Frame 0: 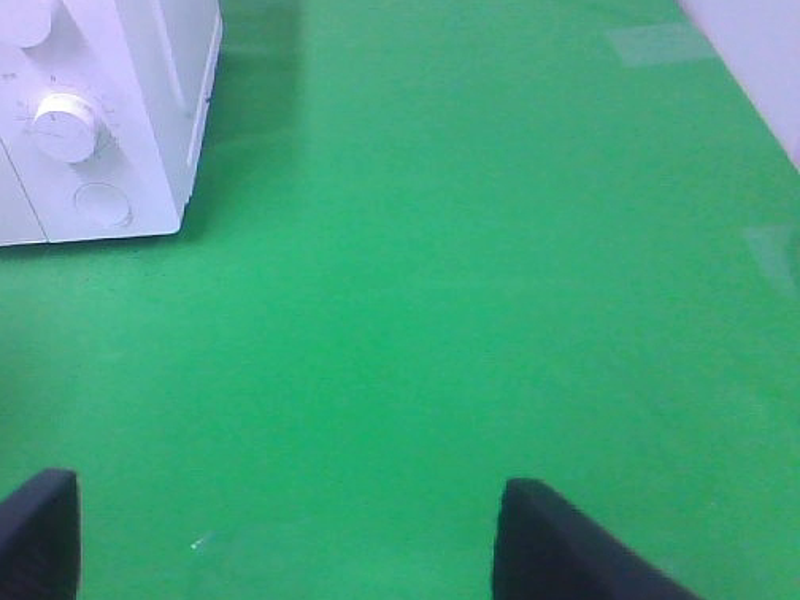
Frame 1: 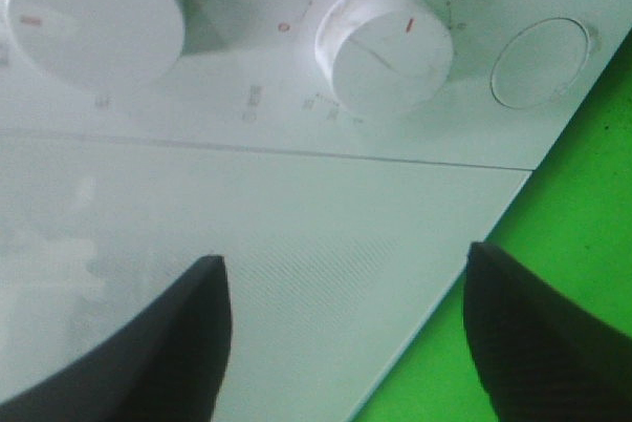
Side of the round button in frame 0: left.
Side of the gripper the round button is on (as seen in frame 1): right
